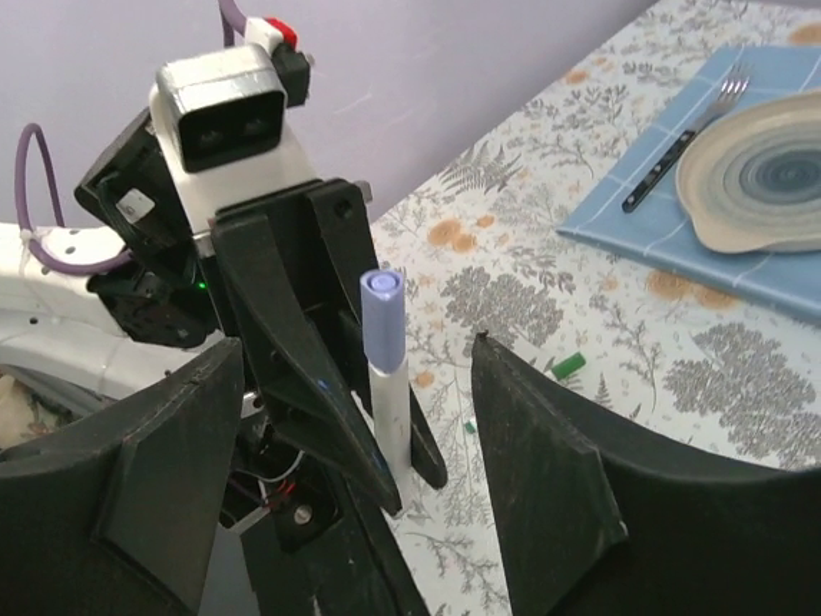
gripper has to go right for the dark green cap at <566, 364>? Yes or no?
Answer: yes
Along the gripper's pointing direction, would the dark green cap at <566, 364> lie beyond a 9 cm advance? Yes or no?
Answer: yes
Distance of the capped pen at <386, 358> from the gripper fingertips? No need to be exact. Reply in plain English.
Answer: Straight-line range from the fingertips to the capped pen at <386, 358>: 0.02 m.
